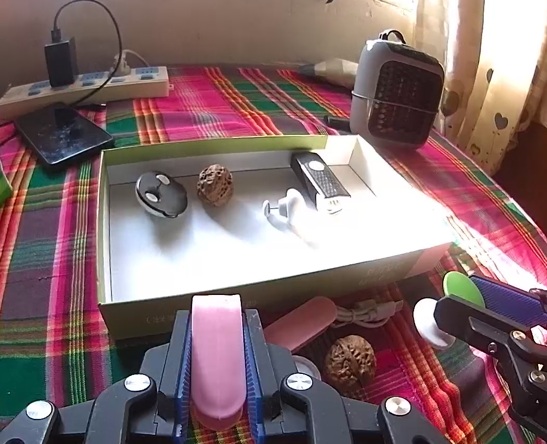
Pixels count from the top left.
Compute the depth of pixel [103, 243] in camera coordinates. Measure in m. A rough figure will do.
About 0.17 metres
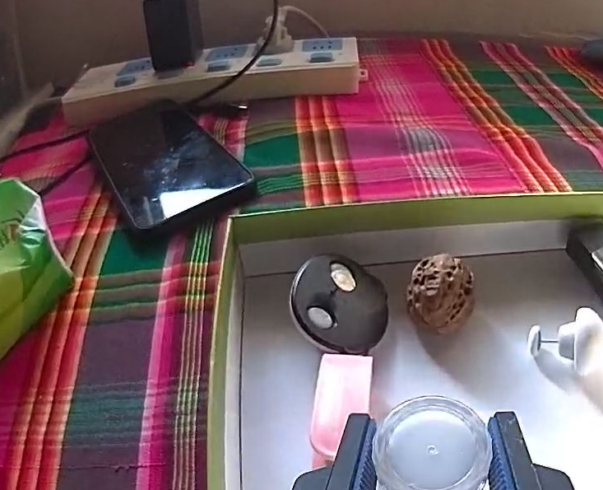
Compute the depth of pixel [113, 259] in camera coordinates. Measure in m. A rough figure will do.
About 0.28 metres
